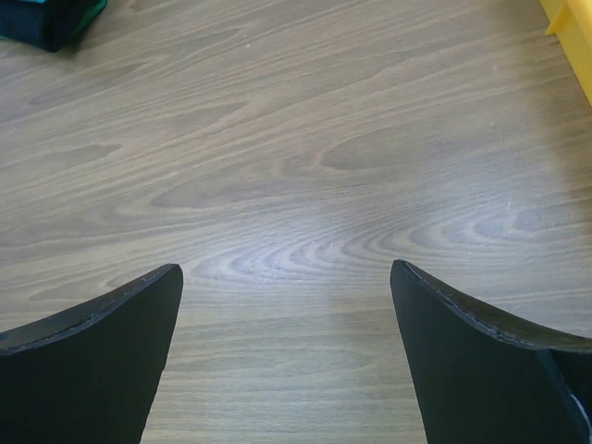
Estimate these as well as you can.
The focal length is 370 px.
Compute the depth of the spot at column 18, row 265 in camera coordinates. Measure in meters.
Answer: approx. 0.367 m
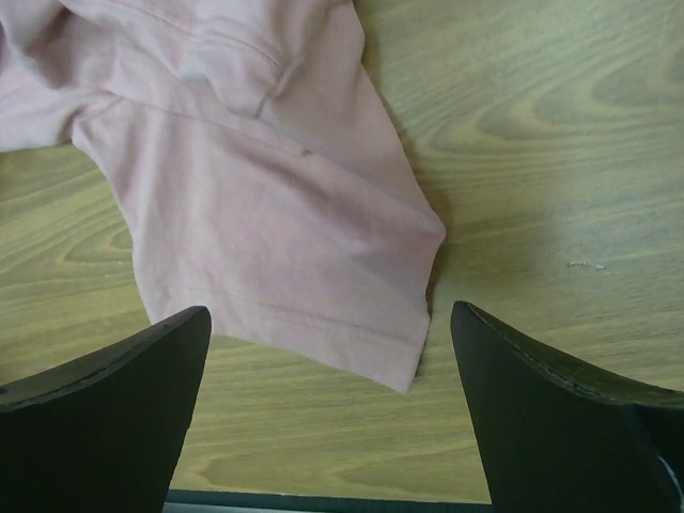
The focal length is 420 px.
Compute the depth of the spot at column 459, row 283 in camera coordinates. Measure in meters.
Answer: approx. 0.192 m
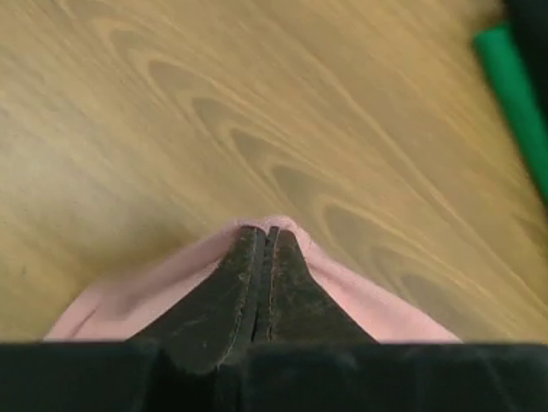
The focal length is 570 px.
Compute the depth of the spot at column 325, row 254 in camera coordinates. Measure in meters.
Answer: approx. 0.289 m
